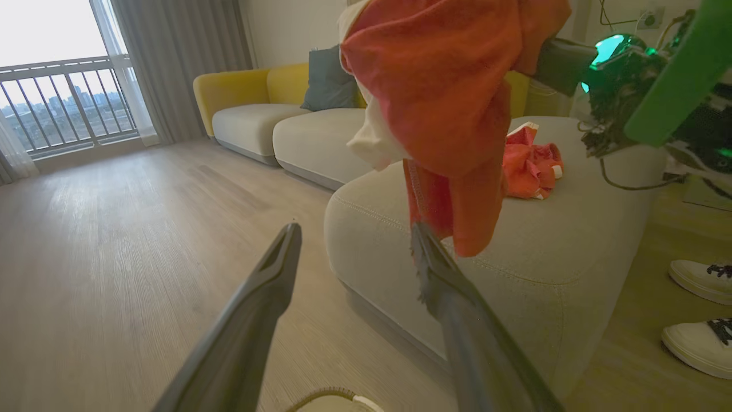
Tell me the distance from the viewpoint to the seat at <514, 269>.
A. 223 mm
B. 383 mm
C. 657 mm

B. 383 mm

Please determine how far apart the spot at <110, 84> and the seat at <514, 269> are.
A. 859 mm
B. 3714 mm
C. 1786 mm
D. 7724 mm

B. 3714 mm

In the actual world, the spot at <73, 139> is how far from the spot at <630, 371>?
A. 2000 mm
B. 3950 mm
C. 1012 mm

B. 3950 mm

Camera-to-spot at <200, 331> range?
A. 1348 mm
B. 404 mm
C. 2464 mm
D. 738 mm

D. 738 mm

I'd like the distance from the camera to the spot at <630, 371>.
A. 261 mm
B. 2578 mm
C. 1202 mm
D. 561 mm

D. 561 mm

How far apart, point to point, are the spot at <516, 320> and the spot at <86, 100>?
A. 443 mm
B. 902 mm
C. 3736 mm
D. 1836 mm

C. 3736 mm

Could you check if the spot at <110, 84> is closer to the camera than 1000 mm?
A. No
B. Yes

A. No

